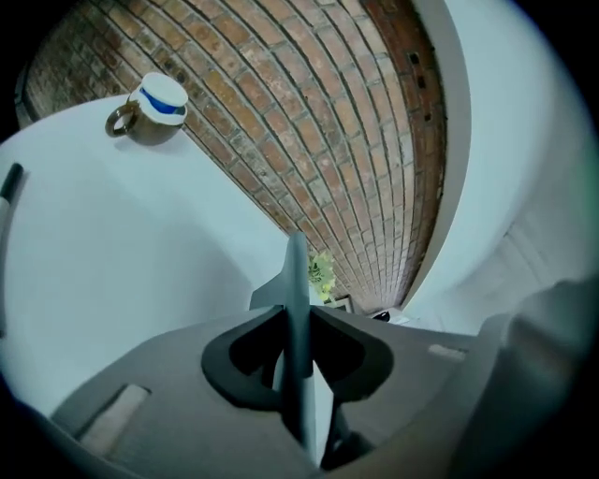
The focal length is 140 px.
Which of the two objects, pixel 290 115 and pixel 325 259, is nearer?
pixel 290 115

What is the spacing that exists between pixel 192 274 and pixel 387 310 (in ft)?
10.37

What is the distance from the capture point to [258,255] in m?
0.30

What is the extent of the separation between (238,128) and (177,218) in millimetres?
310

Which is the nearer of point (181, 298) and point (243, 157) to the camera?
point (181, 298)

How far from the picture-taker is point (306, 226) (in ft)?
1.98

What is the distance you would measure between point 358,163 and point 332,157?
0.311ft

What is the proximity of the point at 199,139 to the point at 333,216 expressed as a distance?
1.786 ft

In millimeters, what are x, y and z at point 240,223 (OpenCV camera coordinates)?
(-118, -30, 290)

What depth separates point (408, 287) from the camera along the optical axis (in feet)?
4.86

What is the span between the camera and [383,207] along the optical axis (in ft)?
1.81

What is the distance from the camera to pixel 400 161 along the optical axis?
1.323ft

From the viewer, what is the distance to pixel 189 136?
0.988 ft

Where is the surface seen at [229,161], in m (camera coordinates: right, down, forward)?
(-0.199, -0.231, 0.379)

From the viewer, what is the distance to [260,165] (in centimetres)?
40.1

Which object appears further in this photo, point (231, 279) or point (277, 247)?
point (277, 247)

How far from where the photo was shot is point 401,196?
514 mm

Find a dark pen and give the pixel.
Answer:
(8, 184)
